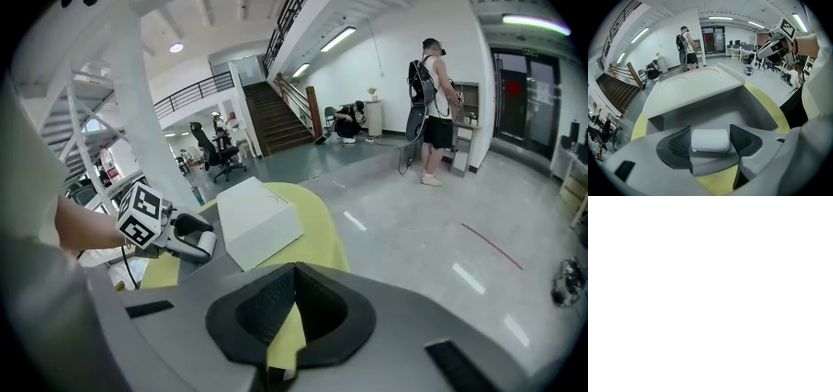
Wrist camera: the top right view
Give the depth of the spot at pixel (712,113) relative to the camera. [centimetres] 14.9cm.
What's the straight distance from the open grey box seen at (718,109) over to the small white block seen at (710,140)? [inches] 3.5in.
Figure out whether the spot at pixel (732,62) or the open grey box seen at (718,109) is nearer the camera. The open grey box seen at (718,109).
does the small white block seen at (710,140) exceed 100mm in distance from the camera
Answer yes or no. No.
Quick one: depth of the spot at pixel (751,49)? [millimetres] 1750mm.
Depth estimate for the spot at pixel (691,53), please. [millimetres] 1447mm.
